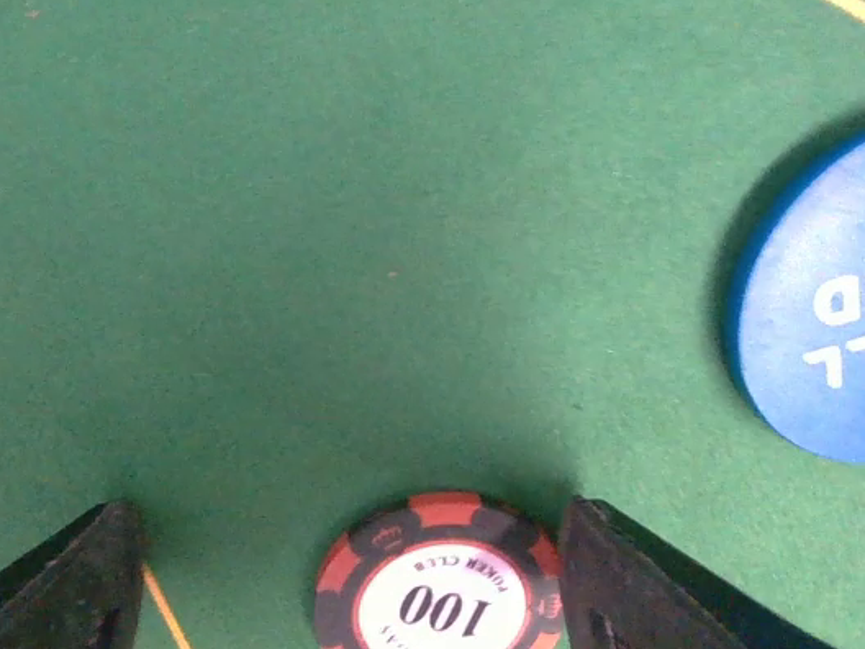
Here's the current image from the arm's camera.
Do I correct left or right to get aligned with the blue chip?
A: right
B: left
A
Tell me whether the blue chip is above or below the gripper axis in the wrist view, and how far.
A: up: 3.4 cm
B: down: 3.4 cm
A
